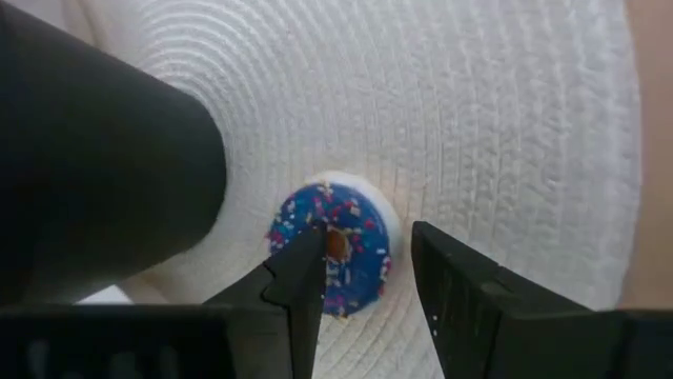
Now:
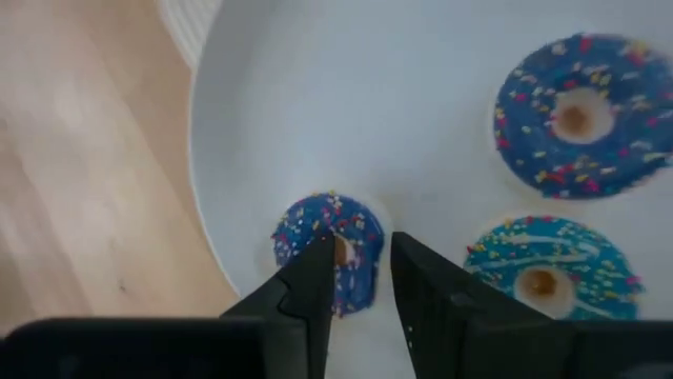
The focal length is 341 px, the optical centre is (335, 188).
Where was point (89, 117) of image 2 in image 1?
out of view
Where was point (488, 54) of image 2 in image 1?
out of view
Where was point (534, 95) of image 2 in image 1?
out of view
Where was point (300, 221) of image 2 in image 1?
moved
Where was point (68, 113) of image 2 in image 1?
out of view
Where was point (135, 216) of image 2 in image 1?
out of view
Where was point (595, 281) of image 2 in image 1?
out of view
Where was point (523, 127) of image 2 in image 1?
out of view
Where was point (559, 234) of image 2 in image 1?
out of view
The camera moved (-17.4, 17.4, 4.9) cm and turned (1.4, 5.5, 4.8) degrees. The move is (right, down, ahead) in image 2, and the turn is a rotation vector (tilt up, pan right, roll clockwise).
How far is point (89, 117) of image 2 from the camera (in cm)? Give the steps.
Same point in image 1: out of view, so can't triangulate
Depth ≈ 20.0 cm
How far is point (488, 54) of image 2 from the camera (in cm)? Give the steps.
Same point in image 1: out of view, so can't triangulate
Depth ≈ 12.0 cm
